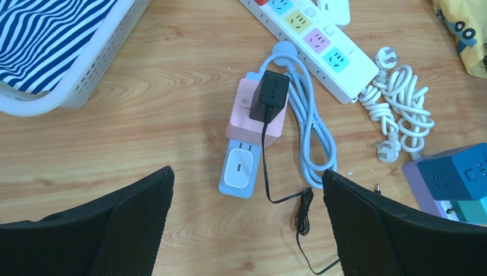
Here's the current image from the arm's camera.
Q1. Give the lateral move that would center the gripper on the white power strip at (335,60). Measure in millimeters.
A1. right: 130 mm

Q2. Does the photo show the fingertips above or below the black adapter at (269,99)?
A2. below

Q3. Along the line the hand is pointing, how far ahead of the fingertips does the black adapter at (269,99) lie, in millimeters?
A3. roughly 96 mm

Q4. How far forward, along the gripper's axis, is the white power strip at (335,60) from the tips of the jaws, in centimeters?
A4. roughly 26 cm

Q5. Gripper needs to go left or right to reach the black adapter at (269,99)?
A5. right

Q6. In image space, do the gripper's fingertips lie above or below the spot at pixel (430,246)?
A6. above

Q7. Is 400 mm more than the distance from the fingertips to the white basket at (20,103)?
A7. yes

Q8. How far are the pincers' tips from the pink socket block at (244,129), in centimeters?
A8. roughly 13 cm

